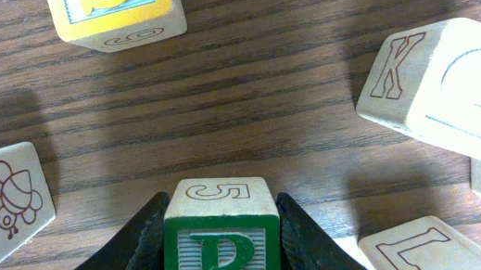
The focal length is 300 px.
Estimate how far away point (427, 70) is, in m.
0.073
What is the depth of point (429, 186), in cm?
10.5
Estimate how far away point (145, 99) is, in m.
0.104
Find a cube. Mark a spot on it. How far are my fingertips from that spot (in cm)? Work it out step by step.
Where the fingertips would meet: at (216, 210), depth ≈ 9.5 cm
Cube: at (221, 226), depth ≈ 7.4 cm
Forward = object depth − fingertip depth = 7.4 − 9.5 = -2.1 cm
Right of the fingertips ≈ 0.2 cm
Down from the fingertips ≈ -0.3 cm
Distance = √(forward² + right² + down²) = √((-2.1)² + 0.2² + (-0.3)²) = 2.1 cm
